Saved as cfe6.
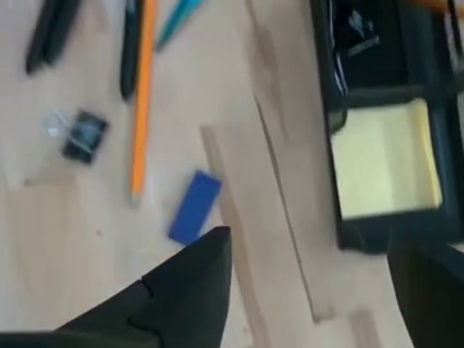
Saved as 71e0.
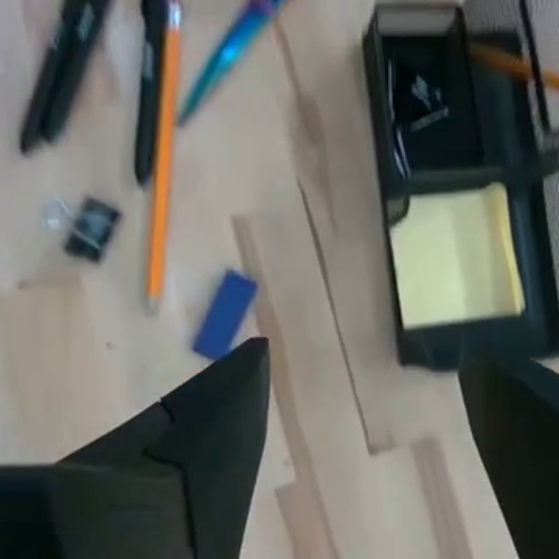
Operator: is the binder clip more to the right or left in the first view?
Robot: Left
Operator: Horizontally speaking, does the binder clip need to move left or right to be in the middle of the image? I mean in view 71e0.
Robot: Right
